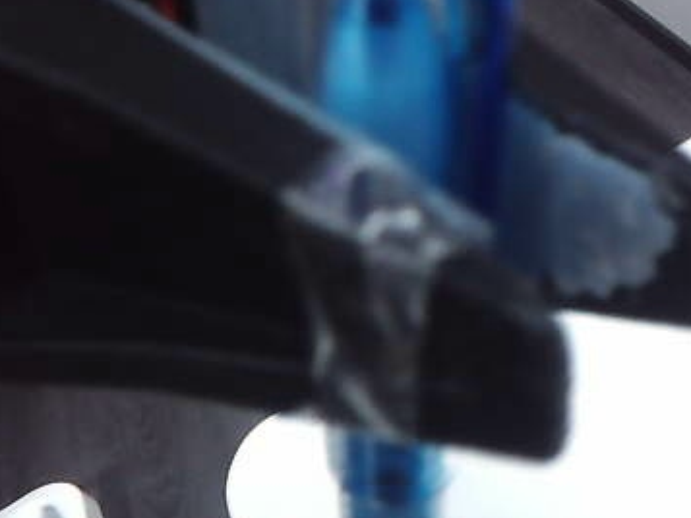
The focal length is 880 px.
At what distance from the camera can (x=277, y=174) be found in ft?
0.24

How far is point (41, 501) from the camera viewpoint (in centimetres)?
60.2

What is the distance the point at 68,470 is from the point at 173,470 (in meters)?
0.25

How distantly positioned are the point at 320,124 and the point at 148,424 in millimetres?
1781

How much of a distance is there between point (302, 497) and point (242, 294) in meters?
0.55

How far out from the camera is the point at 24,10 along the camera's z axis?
7.4 centimetres

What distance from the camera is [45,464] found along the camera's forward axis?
5.993ft

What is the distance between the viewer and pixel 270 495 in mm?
612

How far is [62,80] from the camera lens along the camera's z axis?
74 mm

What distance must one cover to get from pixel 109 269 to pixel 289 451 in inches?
21.78

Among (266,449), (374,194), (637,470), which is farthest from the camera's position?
(266,449)

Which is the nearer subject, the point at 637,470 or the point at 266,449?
the point at 637,470

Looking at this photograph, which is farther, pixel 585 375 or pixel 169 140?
pixel 585 375

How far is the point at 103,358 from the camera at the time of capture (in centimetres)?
9.3

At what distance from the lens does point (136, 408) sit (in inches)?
71.29

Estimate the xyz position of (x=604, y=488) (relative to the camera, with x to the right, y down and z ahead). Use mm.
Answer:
(150, 132, 521)

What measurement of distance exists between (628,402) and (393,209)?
51.3cm

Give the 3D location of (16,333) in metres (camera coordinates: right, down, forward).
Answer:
(-0.036, 0.008, 0.097)

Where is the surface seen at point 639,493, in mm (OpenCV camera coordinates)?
(167, 133, 512)

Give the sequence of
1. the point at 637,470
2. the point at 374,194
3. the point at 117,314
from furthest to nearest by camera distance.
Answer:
the point at 637,470
the point at 117,314
the point at 374,194

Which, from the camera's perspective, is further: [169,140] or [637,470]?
[637,470]

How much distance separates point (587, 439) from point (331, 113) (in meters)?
0.51

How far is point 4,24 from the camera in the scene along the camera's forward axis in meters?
0.07
